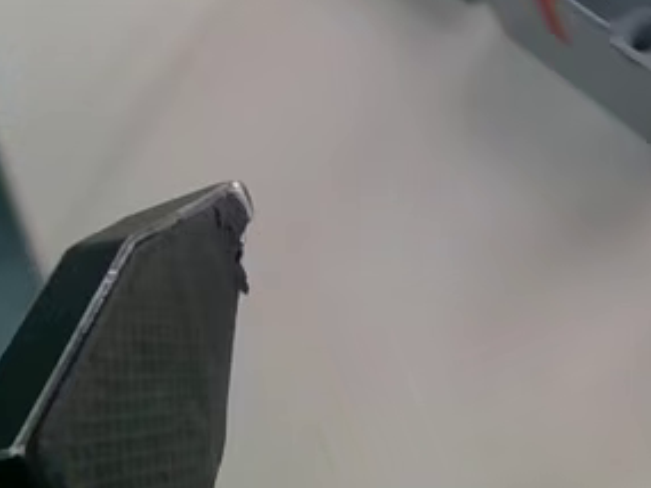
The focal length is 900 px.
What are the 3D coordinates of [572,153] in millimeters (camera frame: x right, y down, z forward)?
(58, -21, 206)

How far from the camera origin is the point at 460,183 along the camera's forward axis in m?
0.214

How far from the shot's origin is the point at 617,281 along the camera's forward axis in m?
0.187

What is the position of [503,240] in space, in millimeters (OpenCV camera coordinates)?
(41, -1, 203)

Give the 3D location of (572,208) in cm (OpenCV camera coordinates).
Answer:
(5.6, -0.8, 20.0)

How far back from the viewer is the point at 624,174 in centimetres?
19.8

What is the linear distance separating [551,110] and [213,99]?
10.2 cm

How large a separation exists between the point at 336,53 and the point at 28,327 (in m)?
0.189

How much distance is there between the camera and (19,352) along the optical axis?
0.237ft

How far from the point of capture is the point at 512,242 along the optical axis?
7.93 inches

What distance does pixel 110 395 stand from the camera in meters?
0.074

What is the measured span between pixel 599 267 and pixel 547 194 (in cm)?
2.3

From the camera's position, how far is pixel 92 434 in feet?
0.233

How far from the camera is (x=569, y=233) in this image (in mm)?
197

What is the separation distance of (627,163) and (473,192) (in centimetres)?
3.7

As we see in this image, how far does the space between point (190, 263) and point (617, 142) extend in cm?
14.0

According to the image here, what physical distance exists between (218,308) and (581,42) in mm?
119

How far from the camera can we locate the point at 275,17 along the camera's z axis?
0.270m
